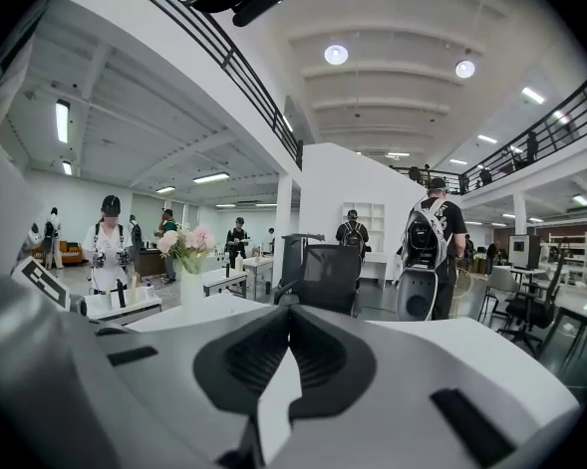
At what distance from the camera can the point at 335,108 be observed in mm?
5226

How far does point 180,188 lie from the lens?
199.56 inches

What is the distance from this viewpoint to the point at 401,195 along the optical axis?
3.444 meters

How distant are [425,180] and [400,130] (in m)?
3.012

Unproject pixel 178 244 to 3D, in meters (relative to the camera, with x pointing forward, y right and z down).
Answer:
(0.375, -0.335, 0.031)

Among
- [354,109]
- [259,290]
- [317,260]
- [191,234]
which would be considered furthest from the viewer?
[354,109]

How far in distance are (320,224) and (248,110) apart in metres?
3.080

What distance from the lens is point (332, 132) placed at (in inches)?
270.08

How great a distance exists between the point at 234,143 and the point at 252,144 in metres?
0.641

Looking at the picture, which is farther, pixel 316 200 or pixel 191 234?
pixel 316 200

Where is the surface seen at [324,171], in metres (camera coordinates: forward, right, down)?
(4.071, 0.890, -1.793)

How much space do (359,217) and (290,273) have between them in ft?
7.419

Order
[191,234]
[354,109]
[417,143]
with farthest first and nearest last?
[417,143], [354,109], [191,234]

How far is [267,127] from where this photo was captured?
7.463 ft

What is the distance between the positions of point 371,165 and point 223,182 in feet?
15.163

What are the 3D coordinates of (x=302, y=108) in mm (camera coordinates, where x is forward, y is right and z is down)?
(4178, 329, -4274)

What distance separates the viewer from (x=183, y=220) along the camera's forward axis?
6.397 metres

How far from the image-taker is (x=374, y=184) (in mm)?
3621

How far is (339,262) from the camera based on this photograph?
1.260 meters

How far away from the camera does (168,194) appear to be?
18.189 ft

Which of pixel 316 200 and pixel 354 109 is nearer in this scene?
pixel 316 200

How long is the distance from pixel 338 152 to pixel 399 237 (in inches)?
112.98
